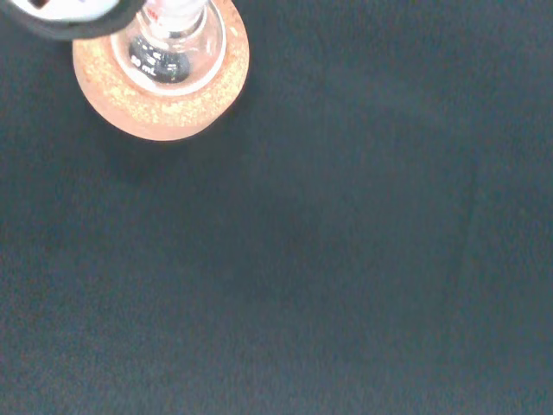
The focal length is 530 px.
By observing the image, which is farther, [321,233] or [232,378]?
[321,233]

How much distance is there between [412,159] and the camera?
1.048 ft

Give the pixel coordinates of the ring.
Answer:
(168, 113)

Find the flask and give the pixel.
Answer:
(168, 47)

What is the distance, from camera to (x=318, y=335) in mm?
288

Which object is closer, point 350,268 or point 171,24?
point 171,24

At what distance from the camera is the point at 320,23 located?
303 mm

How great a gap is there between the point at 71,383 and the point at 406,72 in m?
0.250

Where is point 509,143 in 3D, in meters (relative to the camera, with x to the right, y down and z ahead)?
(0.151, -0.043, 0.348)

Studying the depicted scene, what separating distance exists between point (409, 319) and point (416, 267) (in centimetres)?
3.1

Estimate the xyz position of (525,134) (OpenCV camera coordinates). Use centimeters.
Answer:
(16.4, -4.9, 35.4)

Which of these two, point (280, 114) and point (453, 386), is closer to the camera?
point (280, 114)

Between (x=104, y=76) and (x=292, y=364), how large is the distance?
0.170m

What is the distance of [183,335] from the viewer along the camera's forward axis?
0.856 feet

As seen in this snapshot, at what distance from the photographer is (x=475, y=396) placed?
1.059 feet

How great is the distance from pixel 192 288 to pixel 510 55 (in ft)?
0.850

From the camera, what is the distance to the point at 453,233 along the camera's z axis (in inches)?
12.86

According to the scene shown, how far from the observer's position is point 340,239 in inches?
11.71

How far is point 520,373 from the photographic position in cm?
33.7
